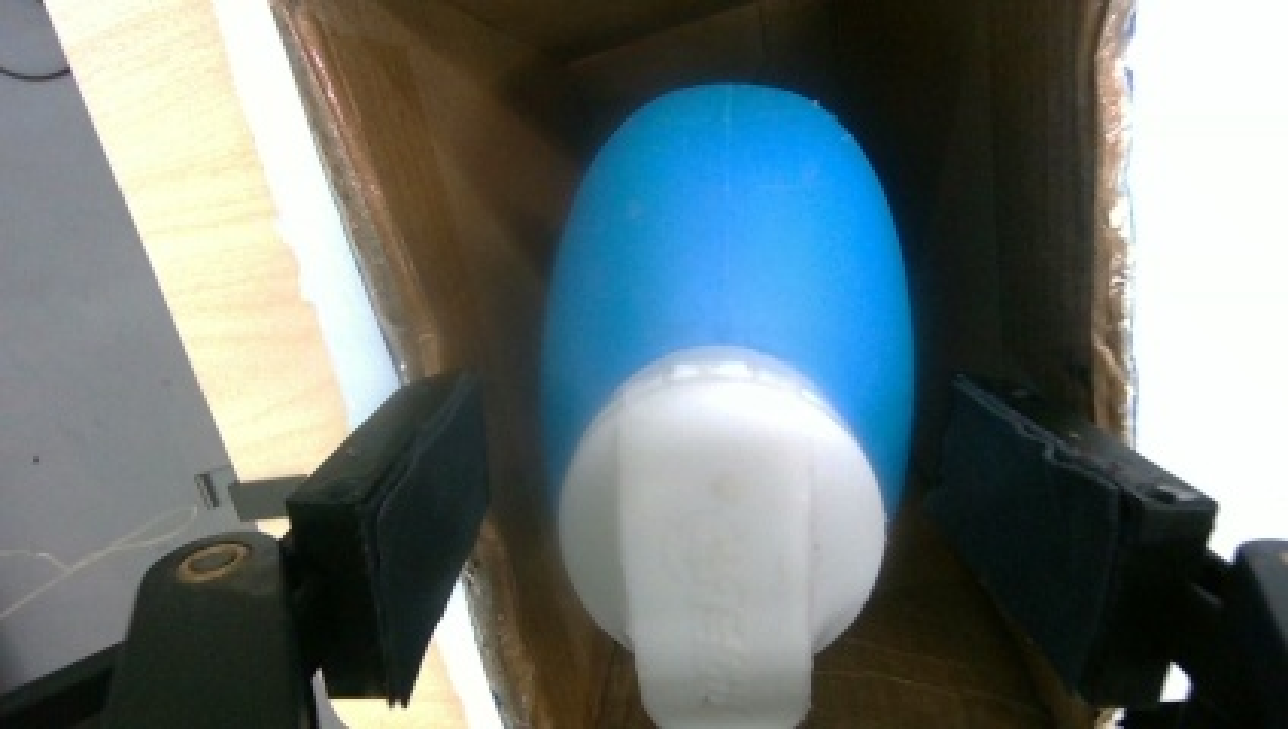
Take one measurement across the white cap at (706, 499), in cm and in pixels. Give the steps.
Actual size ~ 3.2 cm
Edge pixels: (634, 377), (809, 673)
Size in pixels = sqrt((809 - 634)**2 + (673 - 377)**2) = 344 px
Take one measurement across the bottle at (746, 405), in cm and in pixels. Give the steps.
Actual size ~ 4.3 cm
Edge pixels: (542, 405), (909, 405)
Size in pixels = 909 - 542 = 367 px
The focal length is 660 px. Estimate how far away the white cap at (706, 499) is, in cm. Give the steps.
Distance from the camera = focal length * actual size / size in pixels = 660 * 3.2 / 344 = 6.1 cm
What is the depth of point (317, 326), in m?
0.30
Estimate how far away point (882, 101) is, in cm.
16.6
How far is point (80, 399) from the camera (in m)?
1.11
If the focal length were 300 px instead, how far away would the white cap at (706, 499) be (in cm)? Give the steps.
Distance from the camera = focal length * actual size / size in pixels = 300 * 3.2 / 344 = 2.8 cm
